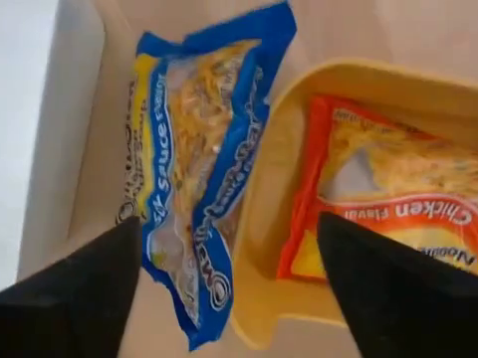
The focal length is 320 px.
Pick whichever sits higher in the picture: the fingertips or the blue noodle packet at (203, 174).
The blue noodle packet at (203, 174)
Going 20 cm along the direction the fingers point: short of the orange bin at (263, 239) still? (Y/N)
N
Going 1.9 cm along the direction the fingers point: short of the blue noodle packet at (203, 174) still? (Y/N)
Y
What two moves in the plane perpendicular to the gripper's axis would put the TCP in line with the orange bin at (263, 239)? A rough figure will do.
Right: 4 cm and down: 6 cm
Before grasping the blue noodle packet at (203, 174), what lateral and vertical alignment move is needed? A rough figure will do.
Left: 1 cm and up: 1 cm
